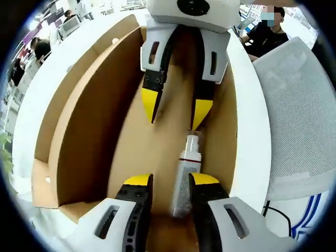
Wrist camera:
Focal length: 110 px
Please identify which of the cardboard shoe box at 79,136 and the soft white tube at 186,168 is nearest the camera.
The nearer one is the cardboard shoe box.
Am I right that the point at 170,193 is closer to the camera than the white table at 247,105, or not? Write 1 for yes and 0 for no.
1
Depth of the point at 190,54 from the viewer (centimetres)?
Roughly 18.4 cm from the viewpoint.
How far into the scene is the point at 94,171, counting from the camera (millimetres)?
118 mm from the camera.
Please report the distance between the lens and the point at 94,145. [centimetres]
About 11.8 cm from the camera.
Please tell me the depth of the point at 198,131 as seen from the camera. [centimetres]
16.5 cm from the camera.
